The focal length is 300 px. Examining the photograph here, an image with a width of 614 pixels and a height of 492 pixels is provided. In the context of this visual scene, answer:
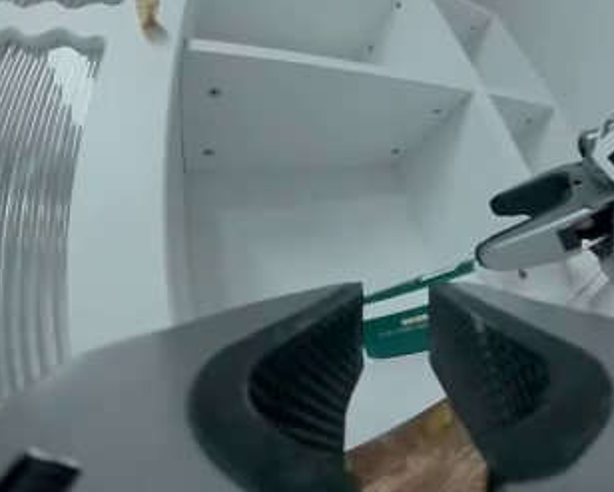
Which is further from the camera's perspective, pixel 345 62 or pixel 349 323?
pixel 345 62

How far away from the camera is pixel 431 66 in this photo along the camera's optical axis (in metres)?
0.430

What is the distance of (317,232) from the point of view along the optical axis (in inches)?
19.81

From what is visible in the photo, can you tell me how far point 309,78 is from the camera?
0.960ft

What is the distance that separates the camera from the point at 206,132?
36.6cm

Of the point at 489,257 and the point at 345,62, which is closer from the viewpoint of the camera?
the point at 489,257

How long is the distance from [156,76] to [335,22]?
1.659 ft

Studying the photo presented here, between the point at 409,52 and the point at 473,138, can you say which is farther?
the point at 409,52

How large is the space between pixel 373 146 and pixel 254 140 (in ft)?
0.665

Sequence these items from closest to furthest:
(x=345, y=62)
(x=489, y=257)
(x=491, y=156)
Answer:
(x=489, y=257), (x=345, y=62), (x=491, y=156)

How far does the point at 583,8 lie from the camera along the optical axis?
46.2cm

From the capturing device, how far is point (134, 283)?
0.578 feet

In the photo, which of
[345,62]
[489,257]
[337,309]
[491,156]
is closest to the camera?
[337,309]

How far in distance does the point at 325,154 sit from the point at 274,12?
0.326 metres

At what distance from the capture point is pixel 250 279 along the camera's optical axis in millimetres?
461

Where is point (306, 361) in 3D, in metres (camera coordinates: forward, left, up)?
(0.099, 0.001, -0.036)

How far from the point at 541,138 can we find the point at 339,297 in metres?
0.678

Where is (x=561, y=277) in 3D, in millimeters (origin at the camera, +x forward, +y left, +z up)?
(313, -316, -66)

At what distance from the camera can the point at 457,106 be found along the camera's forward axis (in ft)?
1.286

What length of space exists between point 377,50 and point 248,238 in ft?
1.620

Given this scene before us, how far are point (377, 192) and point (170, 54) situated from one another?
0.425 meters

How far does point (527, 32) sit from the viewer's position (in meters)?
0.671

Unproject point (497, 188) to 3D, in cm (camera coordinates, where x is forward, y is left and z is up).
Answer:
(37.0, -26.9, 7.0)
